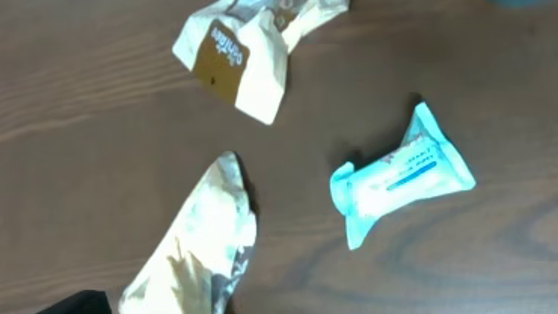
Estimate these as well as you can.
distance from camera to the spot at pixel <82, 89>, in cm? Approximately 58.5cm.
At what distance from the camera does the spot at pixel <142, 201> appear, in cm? Approximately 53.4cm.
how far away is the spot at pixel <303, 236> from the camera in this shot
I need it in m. Approximately 0.471m.
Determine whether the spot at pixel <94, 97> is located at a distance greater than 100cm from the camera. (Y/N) N.
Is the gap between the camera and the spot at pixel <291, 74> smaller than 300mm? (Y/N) N.
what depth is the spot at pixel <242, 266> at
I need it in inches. Approximately 19.0in.
